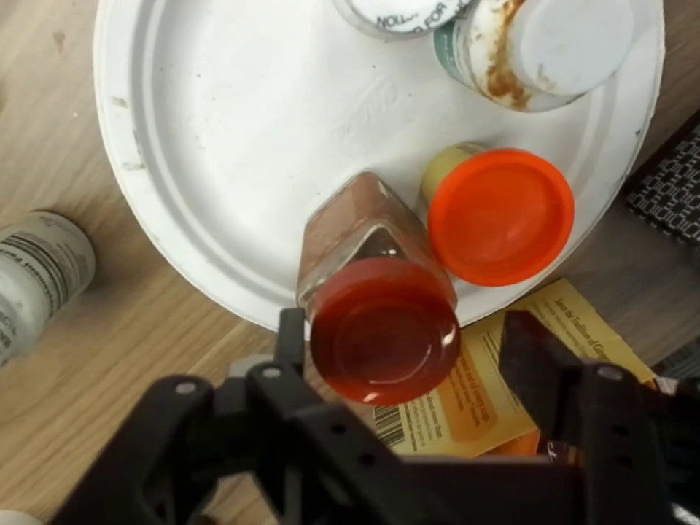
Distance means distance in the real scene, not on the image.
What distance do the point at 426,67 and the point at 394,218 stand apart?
7.9 cm

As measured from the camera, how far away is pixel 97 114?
21.1 centimetres

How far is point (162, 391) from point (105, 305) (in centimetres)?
17.9

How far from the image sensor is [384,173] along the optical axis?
0.243 meters

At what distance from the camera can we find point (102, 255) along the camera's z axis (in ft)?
0.839

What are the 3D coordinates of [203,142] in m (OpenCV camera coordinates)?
(-0.065, -0.053, 0.233)

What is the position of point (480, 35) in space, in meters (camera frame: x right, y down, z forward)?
(0.036, -0.062, 0.151)

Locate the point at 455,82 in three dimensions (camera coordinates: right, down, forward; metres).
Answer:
(0.043, -0.075, 0.228)

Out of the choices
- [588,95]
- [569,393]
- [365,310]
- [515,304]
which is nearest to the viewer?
[569,393]

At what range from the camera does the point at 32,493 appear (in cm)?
31.9

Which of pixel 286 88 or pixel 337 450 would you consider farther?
pixel 286 88

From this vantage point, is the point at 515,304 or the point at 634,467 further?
the point at 515,304

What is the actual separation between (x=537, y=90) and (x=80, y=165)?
196mm

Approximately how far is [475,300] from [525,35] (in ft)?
0.456

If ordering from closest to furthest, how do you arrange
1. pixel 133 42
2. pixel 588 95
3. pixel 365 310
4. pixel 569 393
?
pixel 569 393 < pixel 365 310 < pixel 133 42 < pixel 588 95

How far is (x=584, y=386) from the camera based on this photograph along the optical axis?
0.397 feet

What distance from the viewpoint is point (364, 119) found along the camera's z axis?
23.3 cm

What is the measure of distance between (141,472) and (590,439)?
7.7 cm

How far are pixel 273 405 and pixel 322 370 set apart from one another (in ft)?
0.157

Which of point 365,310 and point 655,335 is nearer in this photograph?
point 365,310

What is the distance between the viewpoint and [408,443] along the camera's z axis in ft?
0.765

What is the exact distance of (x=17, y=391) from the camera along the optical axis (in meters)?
0.287

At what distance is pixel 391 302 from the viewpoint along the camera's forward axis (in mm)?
148
